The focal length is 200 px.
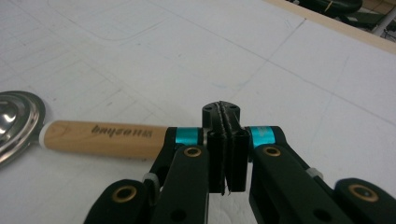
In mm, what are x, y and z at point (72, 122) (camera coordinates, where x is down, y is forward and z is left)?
(7, 134, 84)

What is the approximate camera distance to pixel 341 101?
193 mm

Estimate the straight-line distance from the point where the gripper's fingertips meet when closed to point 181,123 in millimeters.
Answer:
53

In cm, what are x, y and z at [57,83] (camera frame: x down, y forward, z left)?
(-2.4, 17.4, 12.1)

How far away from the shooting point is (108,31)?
8.94 inches

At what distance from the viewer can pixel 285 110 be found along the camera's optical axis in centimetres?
18.0

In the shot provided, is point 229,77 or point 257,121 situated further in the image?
point 229,77

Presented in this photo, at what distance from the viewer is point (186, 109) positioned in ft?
0.557

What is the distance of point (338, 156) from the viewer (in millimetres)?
156

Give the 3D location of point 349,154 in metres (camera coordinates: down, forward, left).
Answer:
(0.034, 0.158, -0.118)

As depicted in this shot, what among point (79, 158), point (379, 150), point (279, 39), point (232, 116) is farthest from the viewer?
point (279, 39)

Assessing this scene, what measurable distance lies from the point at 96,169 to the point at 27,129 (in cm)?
6.1

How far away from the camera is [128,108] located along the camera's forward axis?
165 mm

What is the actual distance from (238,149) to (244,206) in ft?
0.232

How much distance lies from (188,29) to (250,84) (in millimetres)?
108

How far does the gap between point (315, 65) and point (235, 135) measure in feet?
0.651

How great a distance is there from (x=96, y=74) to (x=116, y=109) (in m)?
0.048

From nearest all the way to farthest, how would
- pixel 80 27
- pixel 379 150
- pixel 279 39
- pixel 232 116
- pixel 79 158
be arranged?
pixel 232 116 → pixel 79 158 → pixel 379 150 → pixel 80 27 → pixel 279 39

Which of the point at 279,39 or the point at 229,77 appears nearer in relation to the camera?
the point at 229,77

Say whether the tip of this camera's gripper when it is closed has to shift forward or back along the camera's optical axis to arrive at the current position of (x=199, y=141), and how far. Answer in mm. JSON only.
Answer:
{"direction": "back", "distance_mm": 36}

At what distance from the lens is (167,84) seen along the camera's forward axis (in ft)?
0.609

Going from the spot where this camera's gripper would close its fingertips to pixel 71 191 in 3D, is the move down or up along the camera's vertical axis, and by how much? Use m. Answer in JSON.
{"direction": "down", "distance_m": 0.042}

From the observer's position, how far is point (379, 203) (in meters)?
0.047

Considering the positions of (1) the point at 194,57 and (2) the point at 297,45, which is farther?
(2) the point at 297,45

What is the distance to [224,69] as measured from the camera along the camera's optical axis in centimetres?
20.6

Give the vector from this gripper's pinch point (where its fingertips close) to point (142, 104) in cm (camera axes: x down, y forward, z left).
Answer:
(-1.3, 5.7, 5.5)
